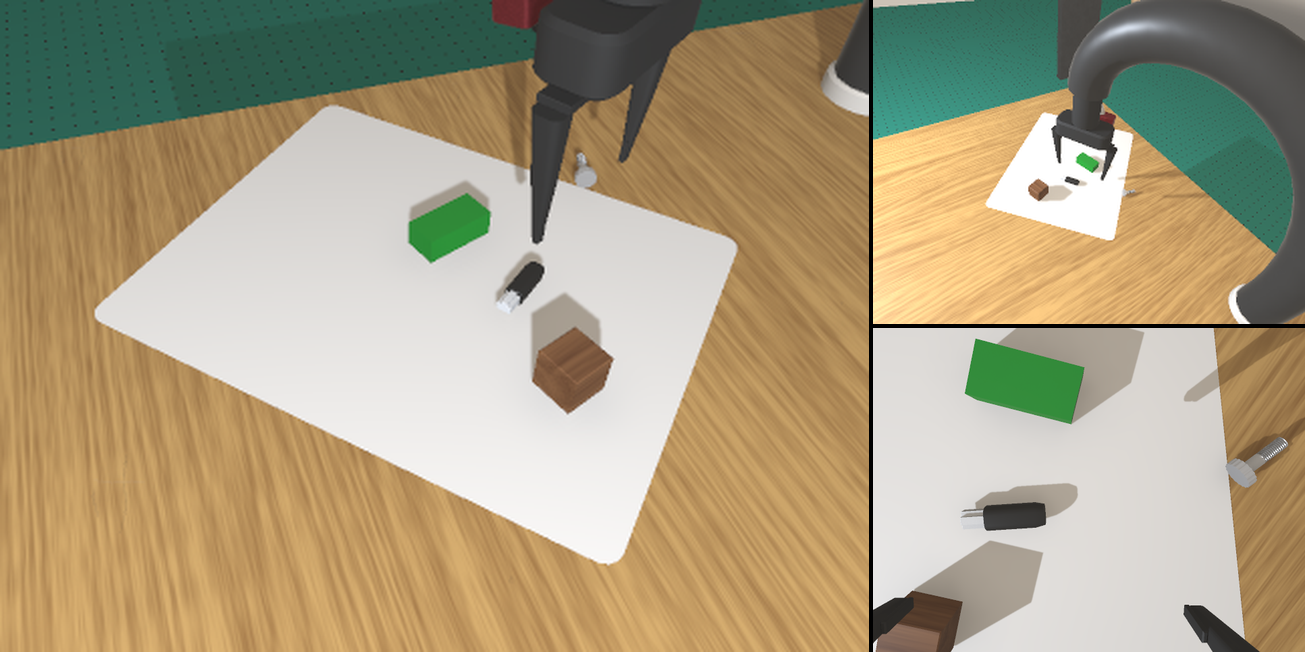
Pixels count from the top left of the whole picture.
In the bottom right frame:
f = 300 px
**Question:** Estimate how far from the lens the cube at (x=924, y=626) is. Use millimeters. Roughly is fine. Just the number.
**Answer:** 169

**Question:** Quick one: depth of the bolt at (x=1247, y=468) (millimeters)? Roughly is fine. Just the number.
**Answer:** 184

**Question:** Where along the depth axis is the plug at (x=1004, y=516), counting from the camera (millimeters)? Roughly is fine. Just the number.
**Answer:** 183

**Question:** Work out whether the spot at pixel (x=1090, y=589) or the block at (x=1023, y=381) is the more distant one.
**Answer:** spot at pixel (x=1090, y=589)

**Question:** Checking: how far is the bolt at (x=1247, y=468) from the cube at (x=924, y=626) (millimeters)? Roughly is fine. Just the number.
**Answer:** 213

